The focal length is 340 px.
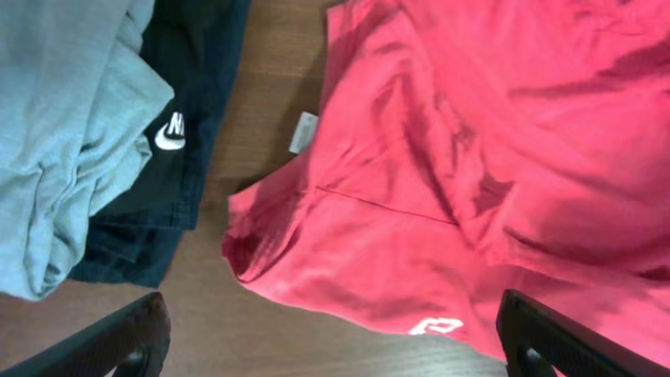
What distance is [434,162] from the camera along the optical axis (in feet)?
0.891

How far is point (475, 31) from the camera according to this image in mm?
280

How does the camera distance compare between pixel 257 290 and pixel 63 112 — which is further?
pixel 257 290

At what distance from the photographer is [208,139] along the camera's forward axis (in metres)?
0.239

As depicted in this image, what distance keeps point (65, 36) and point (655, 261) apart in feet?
1.591

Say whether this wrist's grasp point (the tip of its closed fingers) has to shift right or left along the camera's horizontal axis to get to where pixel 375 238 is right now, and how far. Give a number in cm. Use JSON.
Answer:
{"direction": "right", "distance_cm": 3.3}

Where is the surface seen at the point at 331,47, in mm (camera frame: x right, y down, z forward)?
(-3, -111, 266)

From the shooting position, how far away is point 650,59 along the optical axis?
0.307 metres

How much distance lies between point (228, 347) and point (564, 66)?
1.239 feet

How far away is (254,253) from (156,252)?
0.252 ft

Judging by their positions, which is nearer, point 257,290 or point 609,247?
point 257,290

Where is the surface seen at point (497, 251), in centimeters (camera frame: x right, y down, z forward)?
(13.8, 5.4, 28.8)

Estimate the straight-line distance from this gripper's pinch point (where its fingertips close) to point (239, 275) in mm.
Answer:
154

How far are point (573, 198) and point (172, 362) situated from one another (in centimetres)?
37.7

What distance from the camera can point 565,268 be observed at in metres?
0.306

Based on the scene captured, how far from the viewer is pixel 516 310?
86mm

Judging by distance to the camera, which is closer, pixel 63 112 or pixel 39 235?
pixel 63 112

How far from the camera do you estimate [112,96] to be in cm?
17.5

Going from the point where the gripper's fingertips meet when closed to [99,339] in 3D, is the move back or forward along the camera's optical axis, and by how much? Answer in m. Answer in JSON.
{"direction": "back", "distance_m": 0.027}

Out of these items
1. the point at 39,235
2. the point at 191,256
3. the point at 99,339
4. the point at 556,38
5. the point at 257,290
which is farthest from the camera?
the point at 556,38

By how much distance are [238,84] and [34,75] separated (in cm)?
12.3

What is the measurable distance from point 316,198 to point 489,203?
0.139 meters

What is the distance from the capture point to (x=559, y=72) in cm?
29.8

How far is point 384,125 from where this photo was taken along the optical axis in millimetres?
276

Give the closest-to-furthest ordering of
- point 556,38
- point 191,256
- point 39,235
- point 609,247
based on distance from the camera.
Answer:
point 39,235, point 191,256, point 556,38, point 609,247

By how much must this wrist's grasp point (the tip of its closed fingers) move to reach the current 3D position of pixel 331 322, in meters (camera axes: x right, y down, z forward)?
(-0.003, 0.080, 0.195)

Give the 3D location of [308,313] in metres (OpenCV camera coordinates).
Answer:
(-0.023, 0.105, 0.286)
